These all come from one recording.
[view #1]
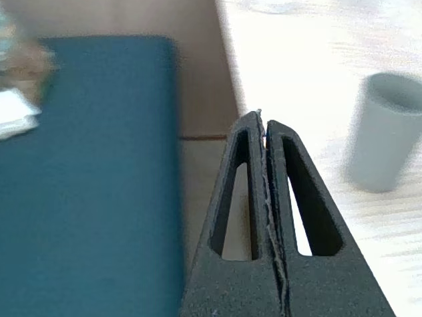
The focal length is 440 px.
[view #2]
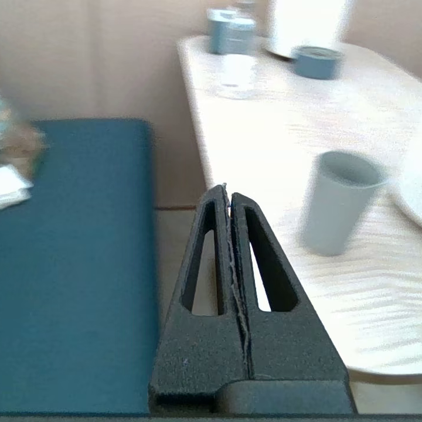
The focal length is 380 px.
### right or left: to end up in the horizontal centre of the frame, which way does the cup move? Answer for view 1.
left

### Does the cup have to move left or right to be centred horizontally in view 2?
left

